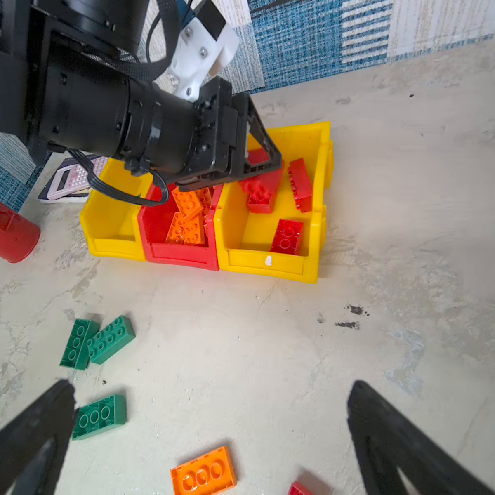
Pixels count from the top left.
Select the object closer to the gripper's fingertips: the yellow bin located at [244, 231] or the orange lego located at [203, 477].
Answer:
the orange lego
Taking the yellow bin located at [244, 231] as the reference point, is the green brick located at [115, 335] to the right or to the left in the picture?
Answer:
left
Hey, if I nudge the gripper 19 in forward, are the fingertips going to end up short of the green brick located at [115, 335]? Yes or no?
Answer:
no
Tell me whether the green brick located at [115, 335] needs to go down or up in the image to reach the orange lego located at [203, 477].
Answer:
down
